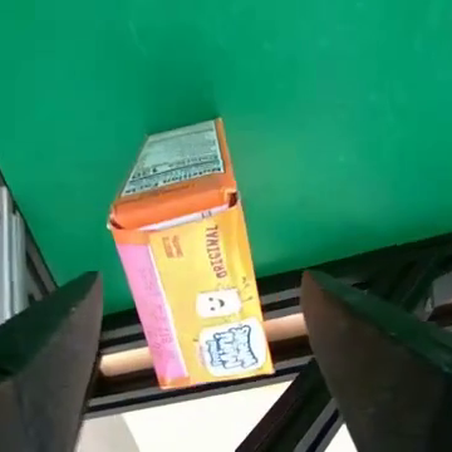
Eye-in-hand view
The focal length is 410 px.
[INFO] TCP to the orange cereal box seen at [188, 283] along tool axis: 1.7 cm.
